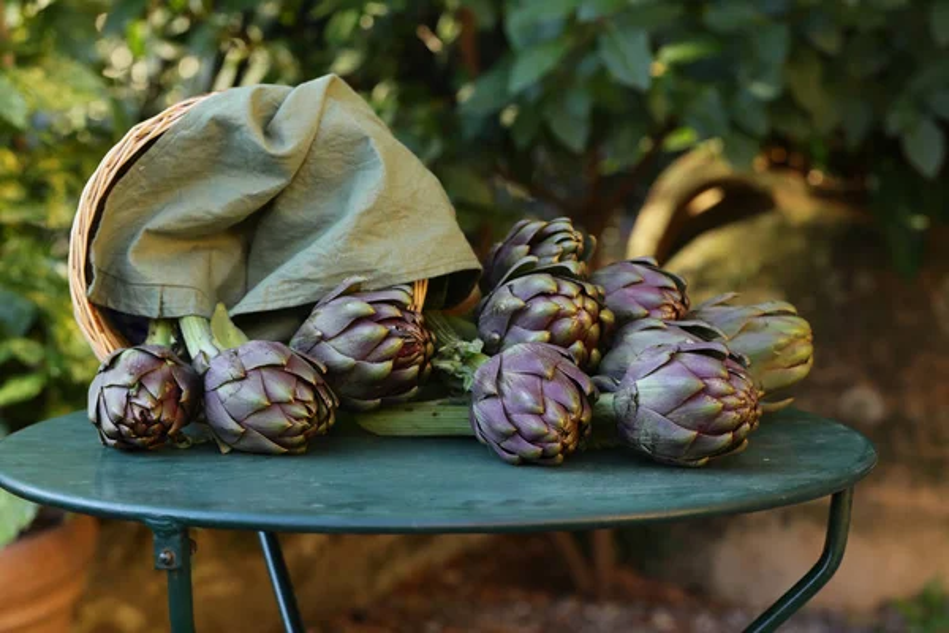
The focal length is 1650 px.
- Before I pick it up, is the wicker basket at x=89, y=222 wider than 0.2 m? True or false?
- true
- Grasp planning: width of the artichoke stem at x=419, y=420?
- Just about 0.023 m.
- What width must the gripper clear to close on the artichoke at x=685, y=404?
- Best guess: 0.092 m.
